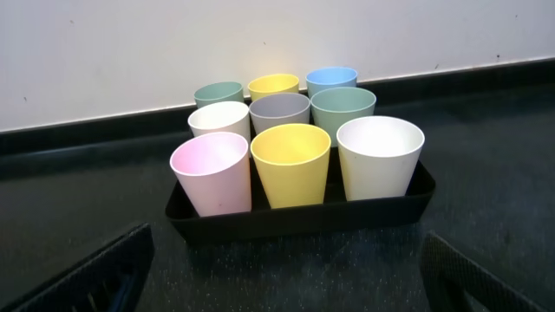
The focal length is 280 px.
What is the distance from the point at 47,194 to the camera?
1.311 feet

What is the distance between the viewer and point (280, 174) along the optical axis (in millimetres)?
244

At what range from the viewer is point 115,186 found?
39.3cm

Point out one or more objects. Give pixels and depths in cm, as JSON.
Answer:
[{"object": "black tray", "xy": [303, 216], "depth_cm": 26.4}, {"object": "white cup", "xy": [380, 158], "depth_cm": 23.3}, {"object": "yellow cup", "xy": [290, 165], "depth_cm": 23.5}, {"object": "pink cup", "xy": [212, 173], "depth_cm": 24.1}]

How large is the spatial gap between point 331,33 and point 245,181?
11.53 inches

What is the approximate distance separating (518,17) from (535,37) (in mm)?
52

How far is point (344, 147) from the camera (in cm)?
25.0

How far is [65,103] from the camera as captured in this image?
477 mm

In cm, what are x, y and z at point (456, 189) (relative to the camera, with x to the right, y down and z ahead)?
(20.3, 3.6, 30.6)

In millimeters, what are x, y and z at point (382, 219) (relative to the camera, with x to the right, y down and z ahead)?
(108, 61, 270)

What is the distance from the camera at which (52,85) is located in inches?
18.13

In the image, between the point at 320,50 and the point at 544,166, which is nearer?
the point at 544,166

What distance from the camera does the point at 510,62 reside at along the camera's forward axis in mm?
469

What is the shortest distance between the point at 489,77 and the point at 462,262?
536mm

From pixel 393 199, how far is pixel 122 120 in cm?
44.5

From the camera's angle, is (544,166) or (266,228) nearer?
(266,228)

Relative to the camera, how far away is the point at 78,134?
49.4 cm

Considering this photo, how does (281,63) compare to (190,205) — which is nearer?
(190,205)
